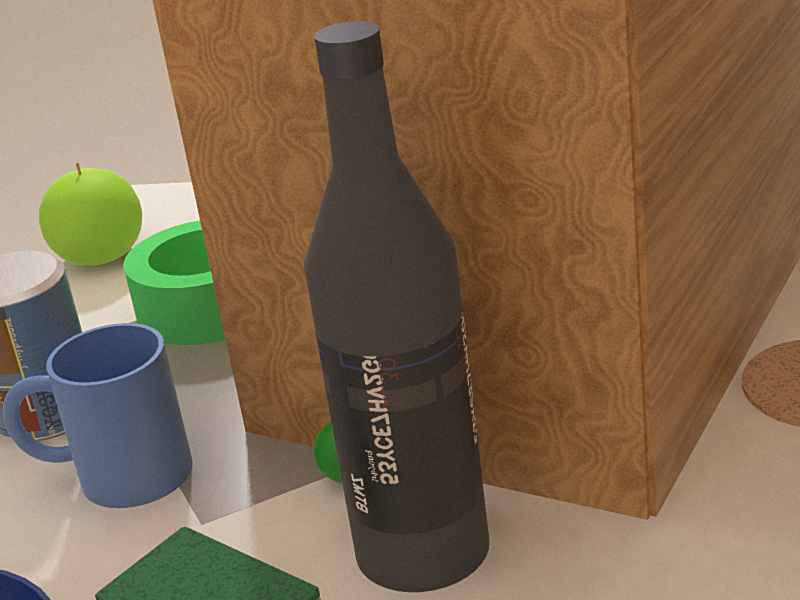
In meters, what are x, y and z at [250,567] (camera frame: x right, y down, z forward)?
(-0.079, 0.142, 0.723)

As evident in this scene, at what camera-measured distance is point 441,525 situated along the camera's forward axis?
71.4 centimetres

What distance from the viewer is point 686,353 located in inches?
30.39

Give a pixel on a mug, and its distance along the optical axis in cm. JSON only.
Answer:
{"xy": [111, 416], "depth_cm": 80.0}

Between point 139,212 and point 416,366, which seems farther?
point 139,212

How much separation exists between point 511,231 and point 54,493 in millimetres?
349

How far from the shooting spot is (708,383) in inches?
32.39

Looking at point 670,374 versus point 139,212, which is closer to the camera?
point 670,374

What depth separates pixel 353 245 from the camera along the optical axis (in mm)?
643

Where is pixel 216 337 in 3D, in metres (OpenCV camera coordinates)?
(-0.135, 0.027, 0.997)

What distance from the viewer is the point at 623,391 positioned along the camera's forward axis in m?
0.73

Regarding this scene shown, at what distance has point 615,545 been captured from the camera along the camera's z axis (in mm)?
746

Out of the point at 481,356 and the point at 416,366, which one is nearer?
the point at 416,366

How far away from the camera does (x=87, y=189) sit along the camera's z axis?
109.5 centimetres

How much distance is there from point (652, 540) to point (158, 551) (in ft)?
0.89

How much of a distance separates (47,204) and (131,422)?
0.35 meters

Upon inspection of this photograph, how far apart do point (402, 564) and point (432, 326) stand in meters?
0.14

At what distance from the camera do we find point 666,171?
69.5cm
